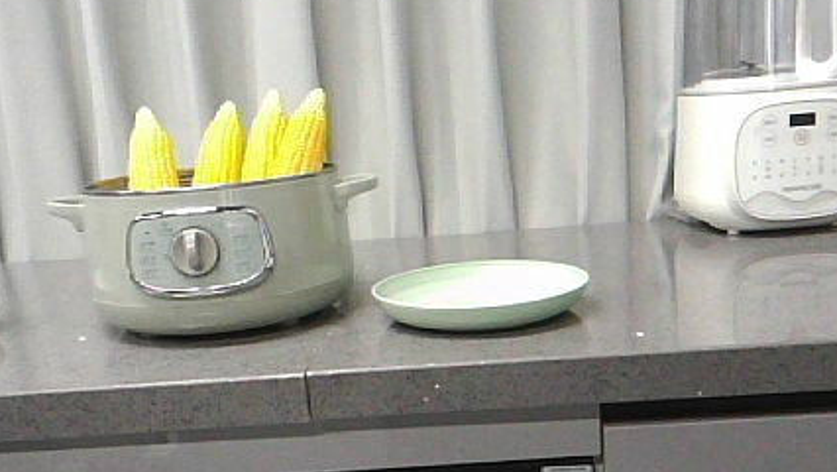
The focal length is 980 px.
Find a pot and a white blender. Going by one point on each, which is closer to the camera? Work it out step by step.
Pot: pixel (234, 256), depth ≈ 81.5 cm
White blender: pixel (773, 113), depth ≈ 109.8 cm
Compare the depths: 81.5 < 109.8
Closer to the camera: pot
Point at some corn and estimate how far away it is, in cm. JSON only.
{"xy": [152, 152], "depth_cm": 94.9}
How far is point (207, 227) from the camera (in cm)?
80.6
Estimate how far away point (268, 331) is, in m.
0.874
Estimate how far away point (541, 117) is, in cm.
132.8
